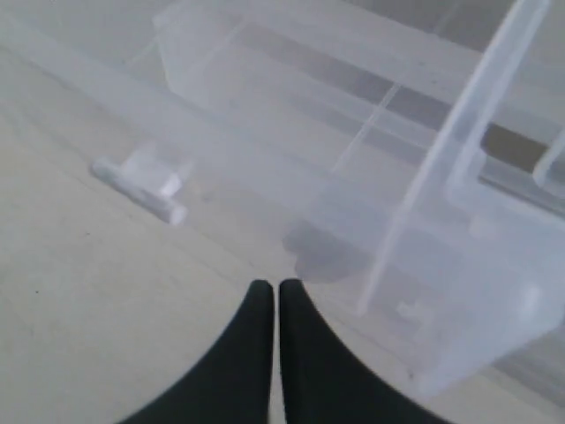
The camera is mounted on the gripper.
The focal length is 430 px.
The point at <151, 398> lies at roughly 24 centimetres from the camera.
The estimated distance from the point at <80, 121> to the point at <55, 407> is 22 centimetres.
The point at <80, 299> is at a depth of 28 centimetres.
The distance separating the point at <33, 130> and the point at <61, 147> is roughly 3 centimetres.
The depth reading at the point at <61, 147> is 35 centimetres.
